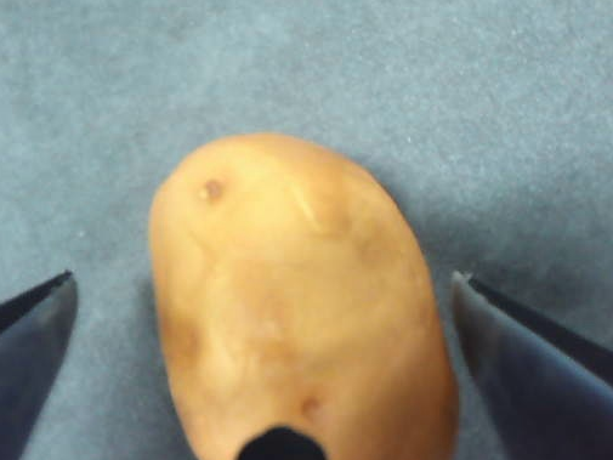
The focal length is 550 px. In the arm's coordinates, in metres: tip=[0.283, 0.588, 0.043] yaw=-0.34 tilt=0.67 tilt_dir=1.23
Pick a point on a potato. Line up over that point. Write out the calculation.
Potato: at (295, 305)
Where the gripper would land: (273, 285)
Gap right in the image ≈ 0.004 m
Gap up in the image ≈ -0.006 m
Image right, in the arm's axes = (cos(yaw), sin(yaw)) = (cos(-0.34), sin(-0.34)) = (0.943, -0.333)
Image up, in the arm's axes = (-sin(yaw), cos(yaw)) = (0.333, 0.943)
Move = gap right × image right + gap up × image up = 0.004 × (0.943, -0.333) + (-0.006) × (0.333, 0.943) = (0.002, -0.007) m
New position = tip + move = (0.283, 0.588) + (0.002, -0.007) = (0.285, 0.581) m
Distance to move = √(0.002² + (-0.007)²) = 0.007 m
Lined up before the move (within 0.02 m)? 0.007 < 0.02, so yes
